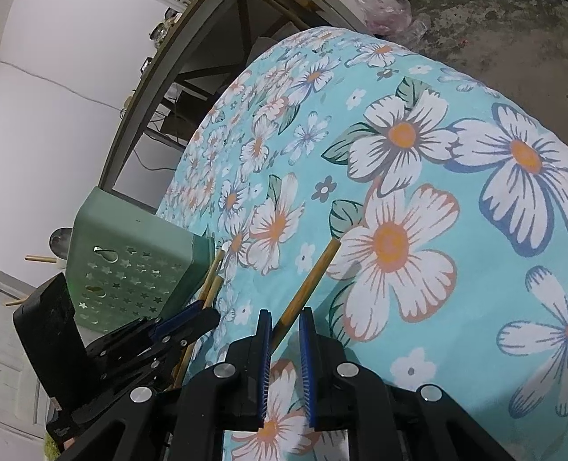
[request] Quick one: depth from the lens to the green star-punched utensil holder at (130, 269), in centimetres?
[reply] 23.5
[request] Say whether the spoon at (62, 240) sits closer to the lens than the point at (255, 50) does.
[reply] Yes.
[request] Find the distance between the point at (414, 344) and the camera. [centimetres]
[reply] 8.5
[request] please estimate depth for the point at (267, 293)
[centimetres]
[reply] 16.7
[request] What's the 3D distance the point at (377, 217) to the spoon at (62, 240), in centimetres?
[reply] 27.7
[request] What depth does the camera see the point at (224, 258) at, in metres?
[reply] 0.238
